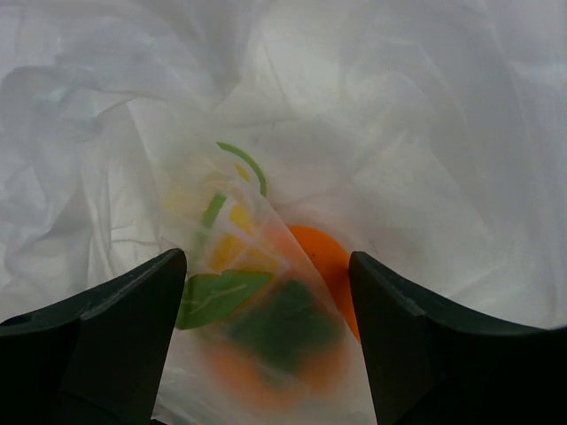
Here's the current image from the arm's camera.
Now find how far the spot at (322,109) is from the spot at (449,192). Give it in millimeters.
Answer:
around 83 millimeters
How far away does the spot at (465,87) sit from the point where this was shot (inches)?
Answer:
around 7.2 inches
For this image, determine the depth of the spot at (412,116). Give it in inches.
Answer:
around 7.3 inches
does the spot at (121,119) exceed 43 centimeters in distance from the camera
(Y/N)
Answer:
N
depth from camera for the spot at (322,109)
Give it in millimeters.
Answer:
around 191 millimeters
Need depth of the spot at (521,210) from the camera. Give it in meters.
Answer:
around 0.188 meters
